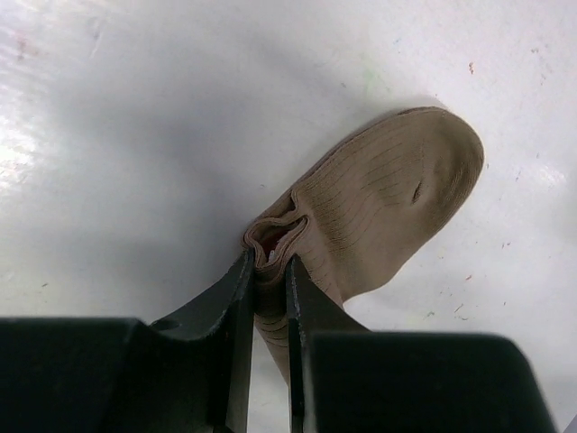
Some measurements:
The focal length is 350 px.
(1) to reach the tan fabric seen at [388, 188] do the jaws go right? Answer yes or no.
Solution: yes
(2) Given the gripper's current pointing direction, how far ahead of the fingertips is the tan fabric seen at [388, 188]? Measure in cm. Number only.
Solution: 4.7
